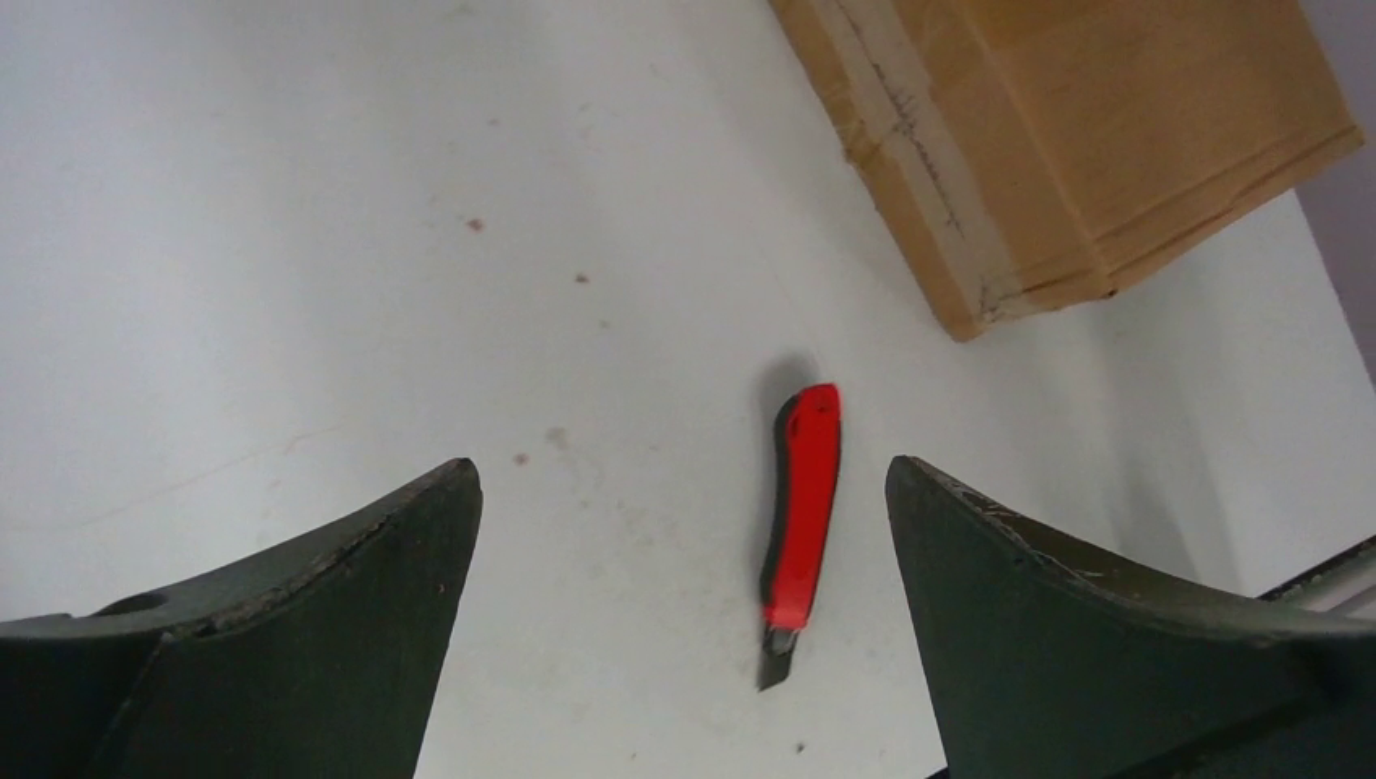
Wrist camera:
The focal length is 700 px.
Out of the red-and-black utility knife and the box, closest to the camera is the box.
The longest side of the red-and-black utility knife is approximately 171 mm.
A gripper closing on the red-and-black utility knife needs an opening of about 31 mm.
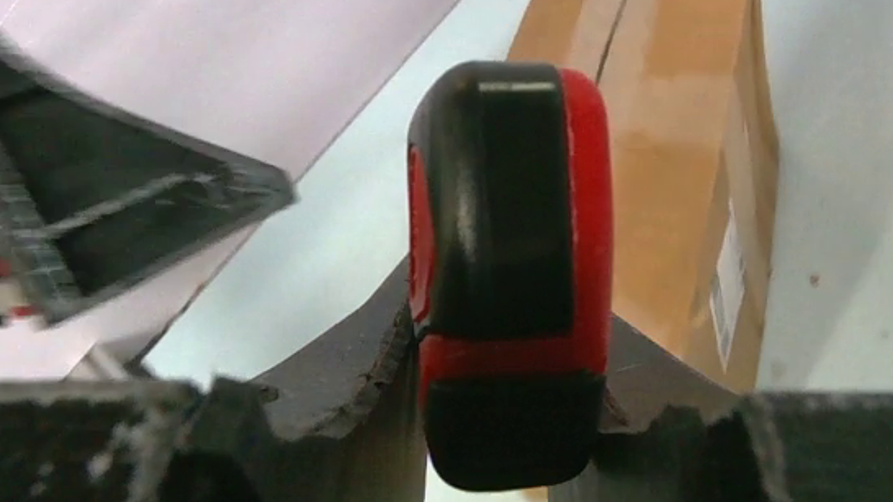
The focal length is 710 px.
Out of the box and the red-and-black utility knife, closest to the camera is the red-and-black utility knife.
